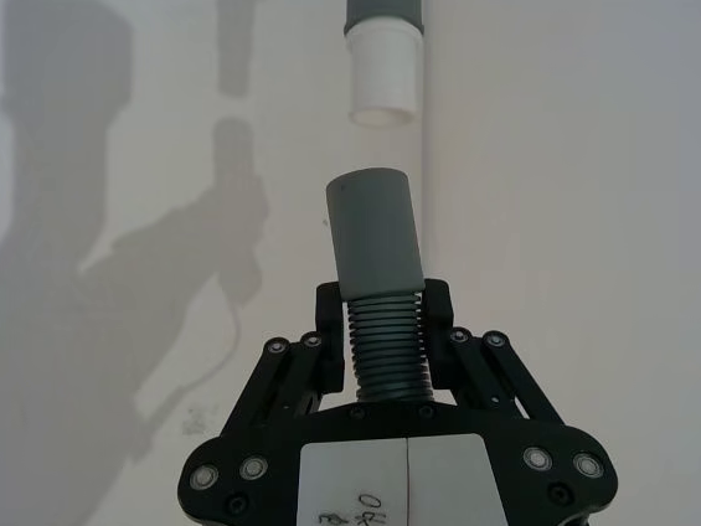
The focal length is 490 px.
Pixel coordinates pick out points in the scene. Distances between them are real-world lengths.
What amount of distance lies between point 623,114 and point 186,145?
0.344 meters

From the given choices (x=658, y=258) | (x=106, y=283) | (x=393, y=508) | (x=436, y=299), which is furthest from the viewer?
(x=658, y=258)

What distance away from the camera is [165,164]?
0.230 meters

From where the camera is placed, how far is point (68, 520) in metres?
0.195

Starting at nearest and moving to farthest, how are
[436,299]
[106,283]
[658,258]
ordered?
[436,299] → [106,283] → [658,258]

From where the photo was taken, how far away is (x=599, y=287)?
1.272ft

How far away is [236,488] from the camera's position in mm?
102

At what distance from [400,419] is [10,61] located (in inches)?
7.59

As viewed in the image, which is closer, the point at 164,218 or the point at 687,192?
the point at 164,218

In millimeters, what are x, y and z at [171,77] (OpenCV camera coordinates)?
(-85, -88, 231)

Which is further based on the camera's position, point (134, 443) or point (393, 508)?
point (134, 443)

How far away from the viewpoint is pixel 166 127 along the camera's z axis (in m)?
0.230

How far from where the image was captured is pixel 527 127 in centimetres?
38.1

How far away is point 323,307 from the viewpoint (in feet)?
0.506

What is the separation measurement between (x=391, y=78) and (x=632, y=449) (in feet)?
1.281

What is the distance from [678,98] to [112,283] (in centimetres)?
44.0

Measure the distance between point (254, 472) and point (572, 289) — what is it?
344 millimetres

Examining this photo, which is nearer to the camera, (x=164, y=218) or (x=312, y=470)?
(x=312, y=470)

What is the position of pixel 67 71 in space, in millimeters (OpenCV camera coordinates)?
(-116, -79, 199)

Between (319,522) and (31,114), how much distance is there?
185 mm

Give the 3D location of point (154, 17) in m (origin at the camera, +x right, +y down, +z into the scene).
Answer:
(-0.091, -0.114, 0.223)

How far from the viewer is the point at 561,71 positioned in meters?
0.382

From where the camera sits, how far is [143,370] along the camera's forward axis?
0.221m
